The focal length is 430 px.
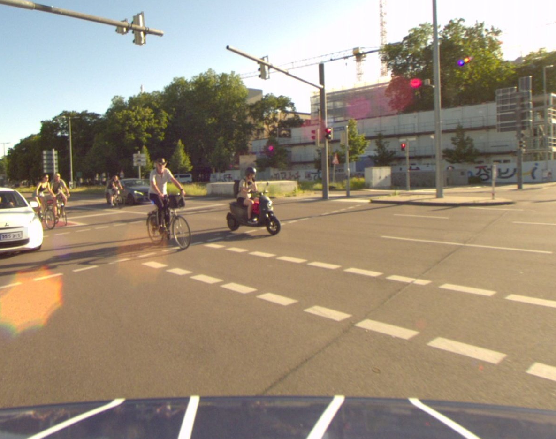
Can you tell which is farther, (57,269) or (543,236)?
(543,236)

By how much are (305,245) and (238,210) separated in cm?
217

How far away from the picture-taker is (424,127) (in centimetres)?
5545

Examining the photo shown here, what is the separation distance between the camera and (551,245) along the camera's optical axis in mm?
9335

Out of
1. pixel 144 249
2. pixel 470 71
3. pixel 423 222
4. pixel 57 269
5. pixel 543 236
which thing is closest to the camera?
pixel 57 269

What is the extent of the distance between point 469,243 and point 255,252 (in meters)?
4.38

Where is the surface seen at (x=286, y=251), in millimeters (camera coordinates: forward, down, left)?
(8885, 634, -61)

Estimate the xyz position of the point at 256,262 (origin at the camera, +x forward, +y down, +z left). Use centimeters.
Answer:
(786, 76, 48)

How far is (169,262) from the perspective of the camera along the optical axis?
7844 mm

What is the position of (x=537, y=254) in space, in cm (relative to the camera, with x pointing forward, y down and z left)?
(858, 56, -434)

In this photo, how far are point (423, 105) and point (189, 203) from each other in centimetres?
4925

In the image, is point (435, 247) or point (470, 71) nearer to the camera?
point (435, 247)

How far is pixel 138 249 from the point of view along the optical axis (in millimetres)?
9306

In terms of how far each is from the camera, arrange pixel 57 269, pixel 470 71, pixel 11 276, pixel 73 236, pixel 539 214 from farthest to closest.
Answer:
pixel 470 71 > pixel 539 214 > pixel 73 236 > pixel 57 269 > pixel 11 276

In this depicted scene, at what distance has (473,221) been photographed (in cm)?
1277

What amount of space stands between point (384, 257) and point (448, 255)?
1199 millimetres

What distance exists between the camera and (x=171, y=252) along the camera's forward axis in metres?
9.08

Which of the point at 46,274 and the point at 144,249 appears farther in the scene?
the point at 144,249

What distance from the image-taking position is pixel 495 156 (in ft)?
168

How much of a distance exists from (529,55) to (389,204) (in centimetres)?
6200

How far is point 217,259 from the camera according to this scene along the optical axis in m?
8.16

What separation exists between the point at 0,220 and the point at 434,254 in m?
8.55

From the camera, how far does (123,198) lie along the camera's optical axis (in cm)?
1914
